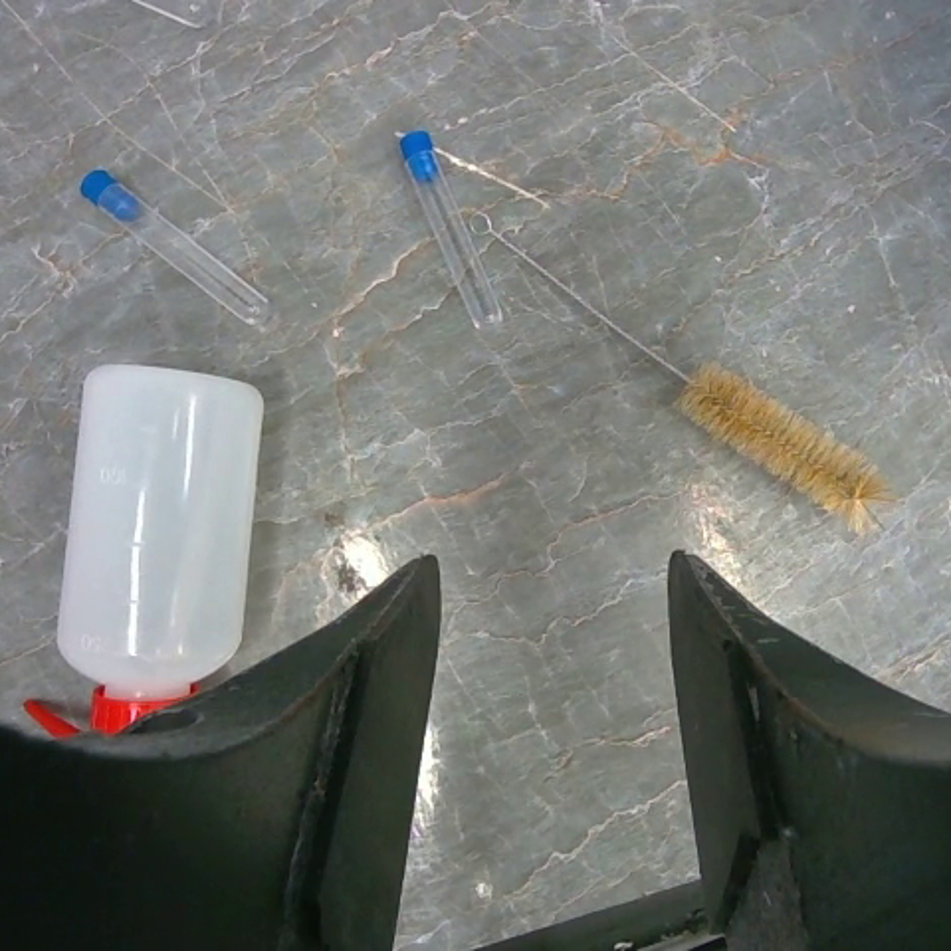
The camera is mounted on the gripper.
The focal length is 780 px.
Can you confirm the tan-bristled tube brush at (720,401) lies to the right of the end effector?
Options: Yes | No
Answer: Yes
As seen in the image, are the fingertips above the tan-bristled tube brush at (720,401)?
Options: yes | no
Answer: no
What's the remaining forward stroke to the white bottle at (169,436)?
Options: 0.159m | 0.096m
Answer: 0.096m
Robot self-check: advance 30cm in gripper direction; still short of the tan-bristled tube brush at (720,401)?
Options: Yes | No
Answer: No
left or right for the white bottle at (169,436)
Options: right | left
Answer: left
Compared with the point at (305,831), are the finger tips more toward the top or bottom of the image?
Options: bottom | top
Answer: top
